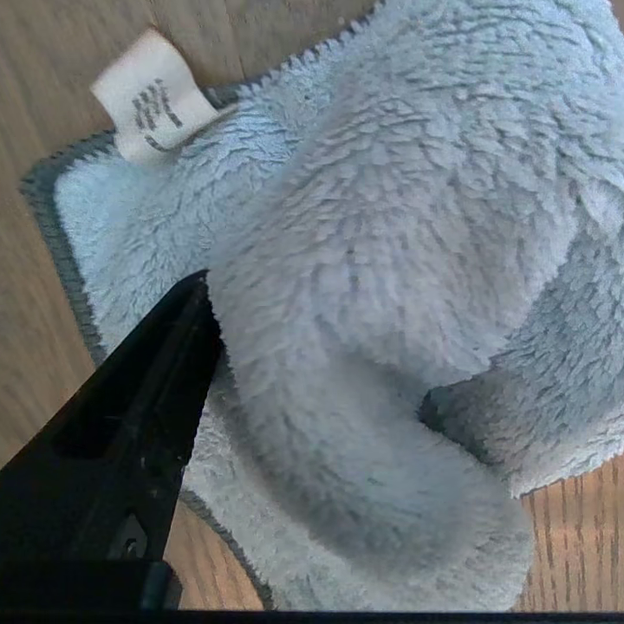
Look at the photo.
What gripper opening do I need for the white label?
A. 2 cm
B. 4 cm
A
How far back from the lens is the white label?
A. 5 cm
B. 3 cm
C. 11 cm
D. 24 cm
C
